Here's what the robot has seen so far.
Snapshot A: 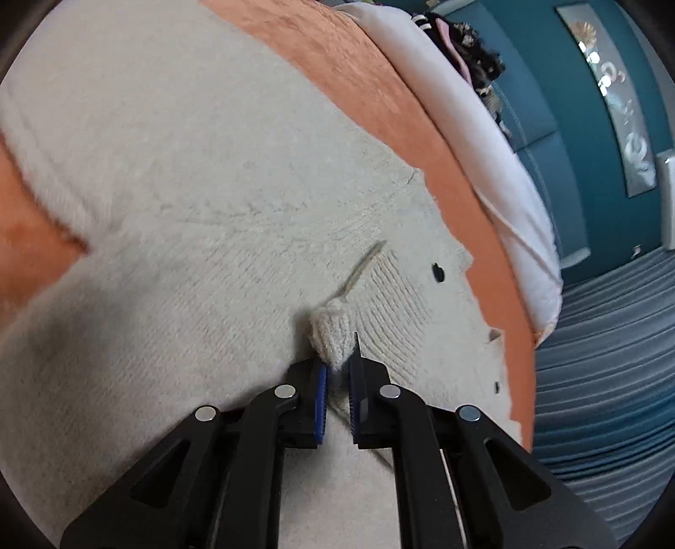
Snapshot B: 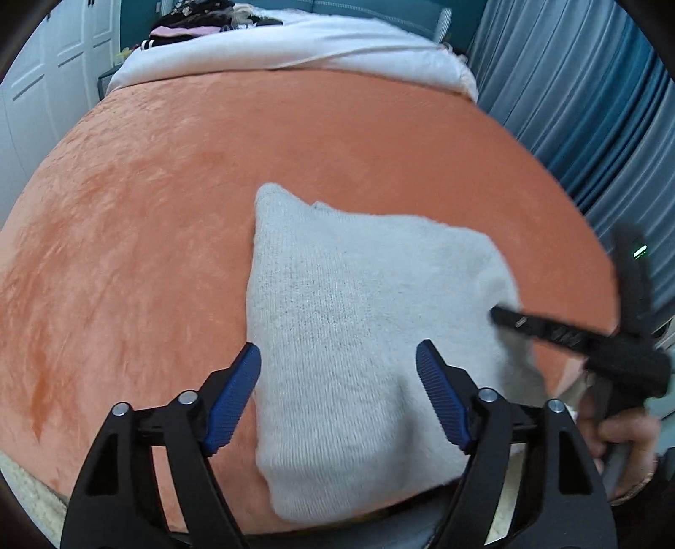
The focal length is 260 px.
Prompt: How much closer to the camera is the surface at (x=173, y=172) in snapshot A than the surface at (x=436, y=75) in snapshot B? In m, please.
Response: 0.874 m

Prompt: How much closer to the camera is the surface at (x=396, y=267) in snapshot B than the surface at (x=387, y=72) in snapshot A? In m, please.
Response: 0.169 m

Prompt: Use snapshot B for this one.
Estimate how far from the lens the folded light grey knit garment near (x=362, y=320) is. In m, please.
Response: 0.170 m

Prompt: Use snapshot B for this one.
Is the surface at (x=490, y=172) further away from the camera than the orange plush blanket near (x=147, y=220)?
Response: yes

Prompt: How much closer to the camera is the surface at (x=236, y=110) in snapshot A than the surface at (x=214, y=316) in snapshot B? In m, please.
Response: 0.094 m

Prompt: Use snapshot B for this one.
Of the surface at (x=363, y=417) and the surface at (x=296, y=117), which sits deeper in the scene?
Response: the surface at (x=296, y=117)

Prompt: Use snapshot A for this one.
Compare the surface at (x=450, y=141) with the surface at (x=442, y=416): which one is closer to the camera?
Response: the surface at (x=442, y=416)

